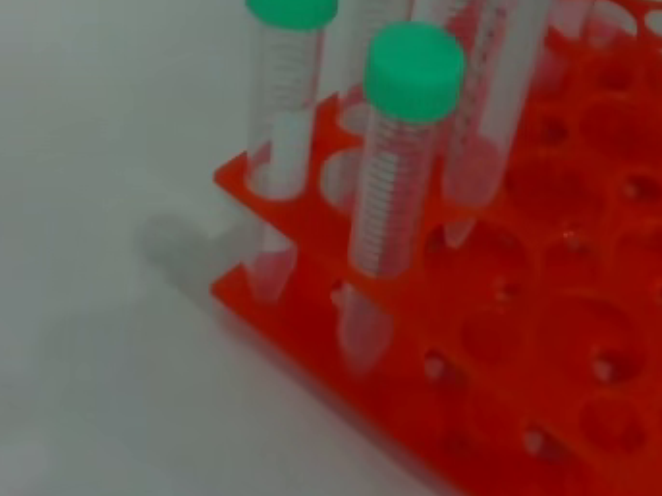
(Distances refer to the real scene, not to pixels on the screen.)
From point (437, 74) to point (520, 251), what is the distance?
0.078 m

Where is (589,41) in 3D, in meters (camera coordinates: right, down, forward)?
(0.083, -0.066, 0.381)

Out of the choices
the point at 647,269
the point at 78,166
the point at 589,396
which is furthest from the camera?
the point at 78,166

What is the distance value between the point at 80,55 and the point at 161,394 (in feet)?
0.468

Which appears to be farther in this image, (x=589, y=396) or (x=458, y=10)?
(x=458, y=10)

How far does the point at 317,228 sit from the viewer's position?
0.985 feet

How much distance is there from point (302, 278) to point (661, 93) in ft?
0.413

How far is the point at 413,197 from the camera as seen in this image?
0.272m

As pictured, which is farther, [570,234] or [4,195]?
[4,195]

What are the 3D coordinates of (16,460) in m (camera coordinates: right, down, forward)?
(-0.080, 0.055, 0.303)

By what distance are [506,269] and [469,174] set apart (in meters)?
0.026

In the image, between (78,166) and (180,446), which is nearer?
(180,446)

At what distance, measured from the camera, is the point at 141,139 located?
0.386 m

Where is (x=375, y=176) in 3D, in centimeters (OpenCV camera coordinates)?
(1.0, -1.6, 26.7)

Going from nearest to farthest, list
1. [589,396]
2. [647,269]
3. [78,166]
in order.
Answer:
[589,396] → [647,269] → [78,166]

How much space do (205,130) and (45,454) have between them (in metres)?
0.131

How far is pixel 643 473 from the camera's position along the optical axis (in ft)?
0.852

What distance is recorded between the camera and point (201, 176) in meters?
0.378

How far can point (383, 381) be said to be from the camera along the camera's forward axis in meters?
0.318

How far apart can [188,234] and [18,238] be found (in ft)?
0.161

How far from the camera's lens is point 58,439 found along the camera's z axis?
308mm

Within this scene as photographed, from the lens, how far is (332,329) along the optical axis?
12.88 inches

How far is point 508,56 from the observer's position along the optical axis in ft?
0.915
